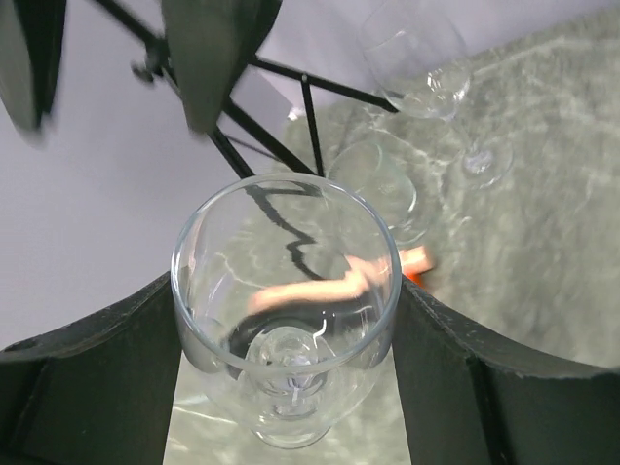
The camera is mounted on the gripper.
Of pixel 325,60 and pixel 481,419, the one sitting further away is pixel 325,60.
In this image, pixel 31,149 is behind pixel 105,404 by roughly 42.4 cm.
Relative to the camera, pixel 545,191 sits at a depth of 35.4 cm.
